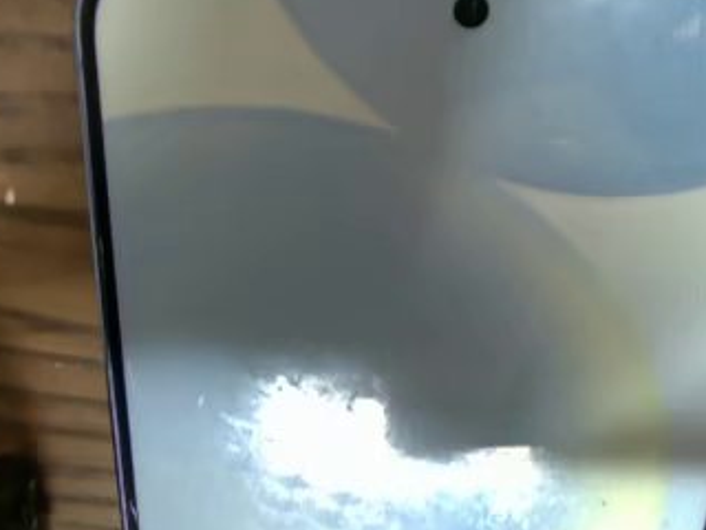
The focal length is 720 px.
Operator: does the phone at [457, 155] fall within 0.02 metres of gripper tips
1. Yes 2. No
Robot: 2
